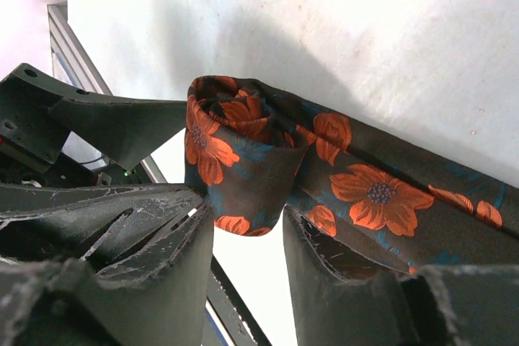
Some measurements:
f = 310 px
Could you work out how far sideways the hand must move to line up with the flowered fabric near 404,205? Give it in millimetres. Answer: right by 68
